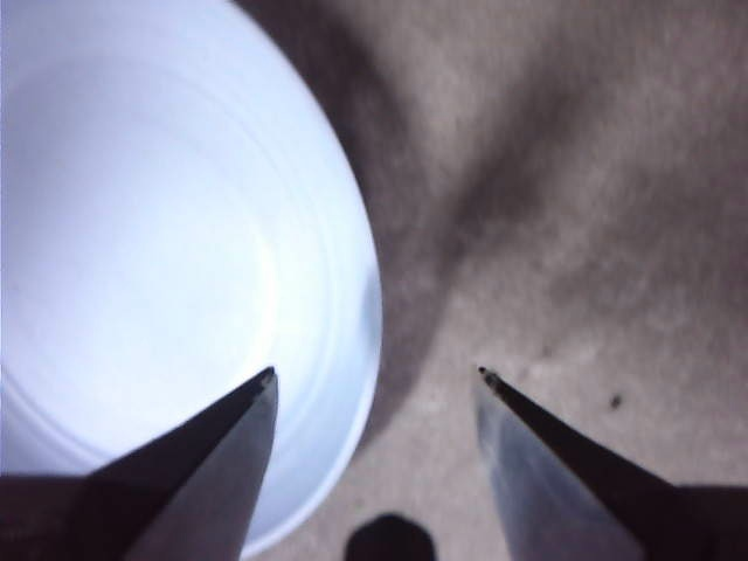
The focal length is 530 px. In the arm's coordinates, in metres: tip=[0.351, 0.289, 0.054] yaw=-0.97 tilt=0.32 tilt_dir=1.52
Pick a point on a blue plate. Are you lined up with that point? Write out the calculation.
Blue plate: pixel (151, 256)
Spot straight below the gripper: (412, 339)
Error right in the image: about -0.092 m
Error up in the image: about 0.023 m
Image right, in the arm's axes = (cos(yaw), sin(yaw)) = (cos(-0.97), sin(-0.97)) = (0.565, -0.825)
Image up, in the arm's axes = (-sin(yaw), cos(yaw)) = (0.825, 0.565)
Move = error right * image right + error up * image up = -0.092 * (0.565, -0.825) + 0.023 * (0.825, 0.565) = (-0.033, 0.089) m
Goal = tip + move = (0.351, 0.289) + (-0.033, 0.089) = (0.318, 0.378) m
Distance to move = sqrt((-0.033)^2 + 0.089^2) = 0.095 m
Lined up (within 0.02 m)? 0.095 >= 0.02, so no
